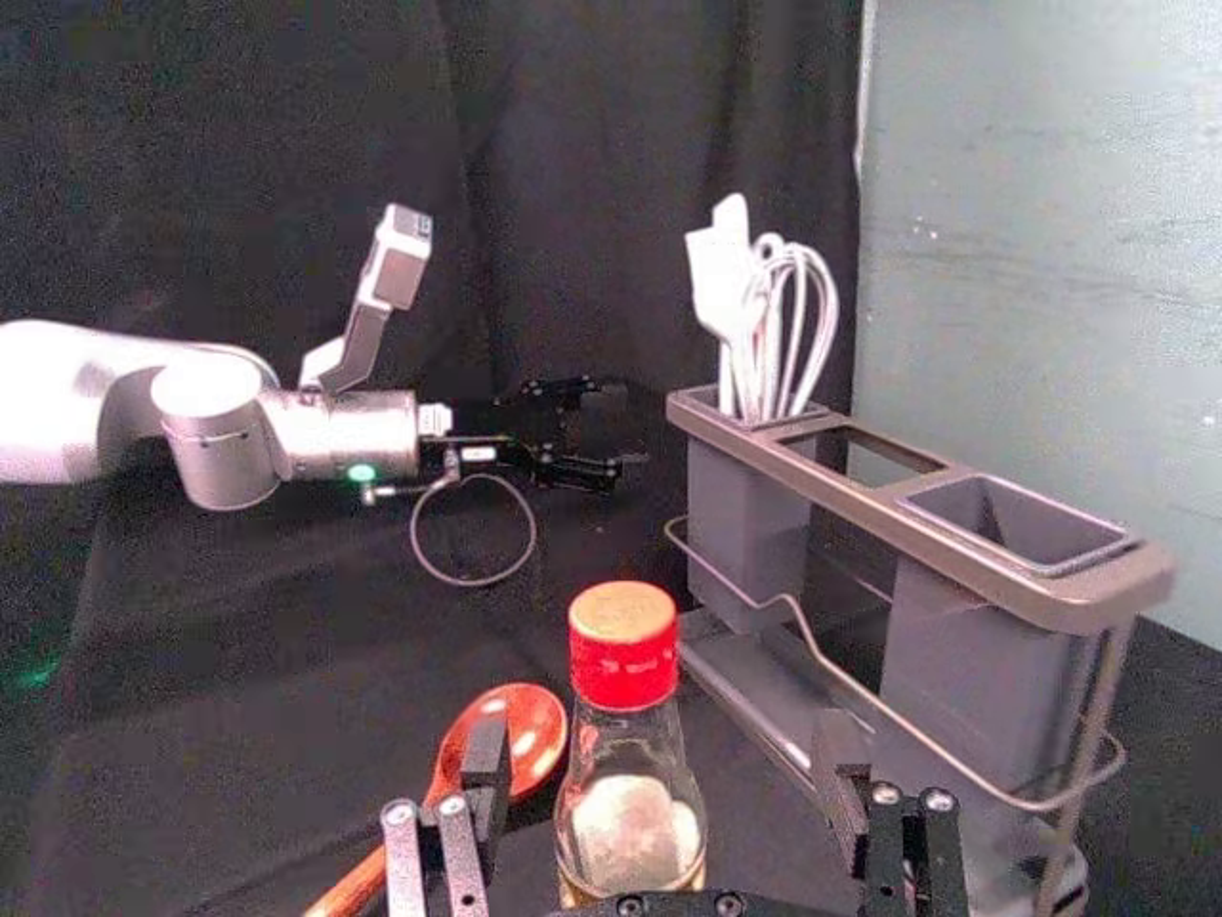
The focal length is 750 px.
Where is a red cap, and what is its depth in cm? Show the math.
Pixel: (621, 621)
Opposite edges: (623, 581), (623, 709)
Size in the image = 709 - 581 = 128 px
True size ≈ 3.4 cm
Depth = focal length · true size / size in the image = 750 · 3.4 / 128 = 19.9 cm
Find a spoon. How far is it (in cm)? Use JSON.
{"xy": [537, 721], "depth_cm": 37.6}
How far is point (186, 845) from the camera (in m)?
0.343
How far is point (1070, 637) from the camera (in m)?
0.246
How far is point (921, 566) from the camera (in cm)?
27.6
